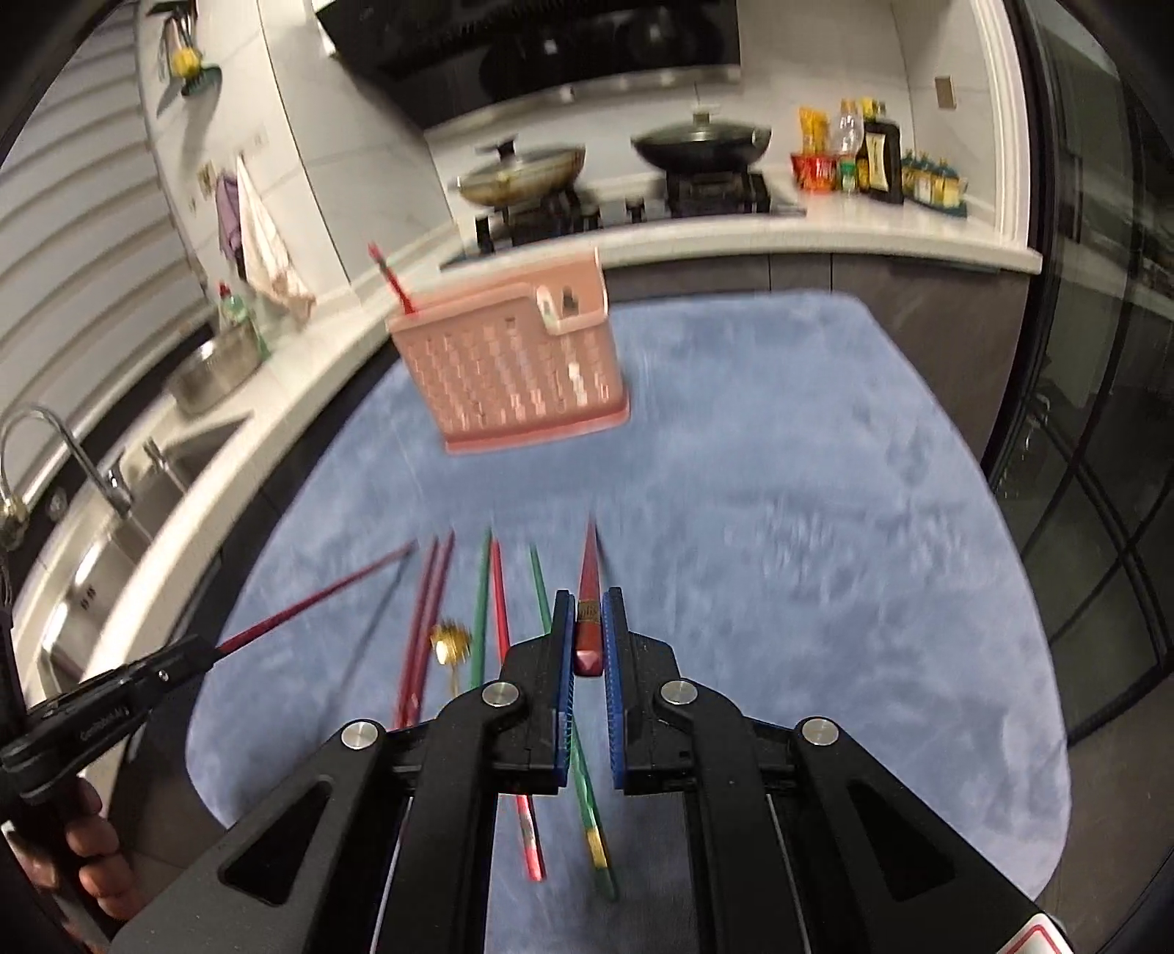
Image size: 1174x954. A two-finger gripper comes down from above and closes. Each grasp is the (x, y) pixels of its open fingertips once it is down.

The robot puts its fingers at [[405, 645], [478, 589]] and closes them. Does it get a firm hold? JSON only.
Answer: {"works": false, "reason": "misses"}

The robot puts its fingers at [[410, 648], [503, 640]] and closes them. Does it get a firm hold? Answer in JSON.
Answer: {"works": false, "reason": "slips"}

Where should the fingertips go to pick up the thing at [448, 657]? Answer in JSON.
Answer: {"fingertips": [[426, 667], [475, 616]]}

